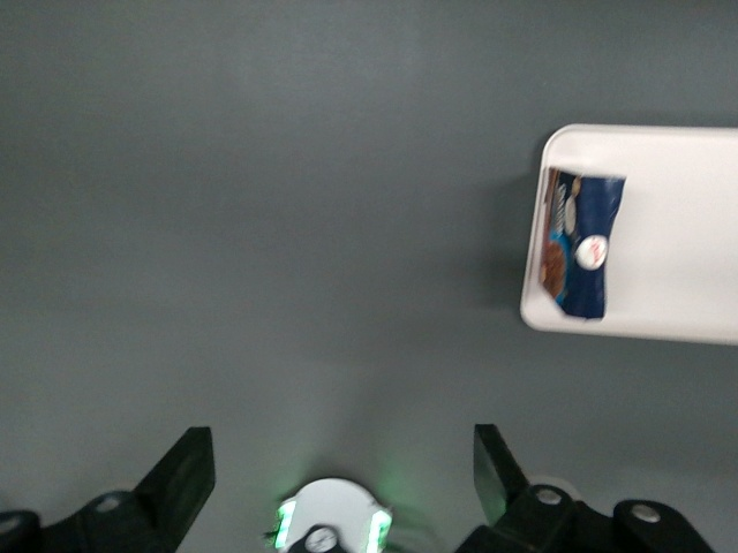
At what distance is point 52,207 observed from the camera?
1.847ft

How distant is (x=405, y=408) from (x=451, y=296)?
178 mm

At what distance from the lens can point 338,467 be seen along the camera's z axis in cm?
66.4

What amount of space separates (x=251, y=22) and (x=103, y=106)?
202mm

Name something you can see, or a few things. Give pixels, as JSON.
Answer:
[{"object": "box", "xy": [580, 244]}, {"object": "tray", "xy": [680, 230]}]

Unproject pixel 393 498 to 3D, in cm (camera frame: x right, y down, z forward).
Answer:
(3.2, 32.5, 67.1)

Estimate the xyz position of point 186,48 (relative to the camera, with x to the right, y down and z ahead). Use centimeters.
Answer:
(-20.8, -26.2, 49.8)

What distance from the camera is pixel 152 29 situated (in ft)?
1.619

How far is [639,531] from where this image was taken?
90 mm

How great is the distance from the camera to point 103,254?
583mm

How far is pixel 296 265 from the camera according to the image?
0.567 metres

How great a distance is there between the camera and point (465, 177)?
0.515m

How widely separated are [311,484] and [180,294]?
1.118 ft

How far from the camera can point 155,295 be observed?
599mm

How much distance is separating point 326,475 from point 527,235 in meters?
0.453
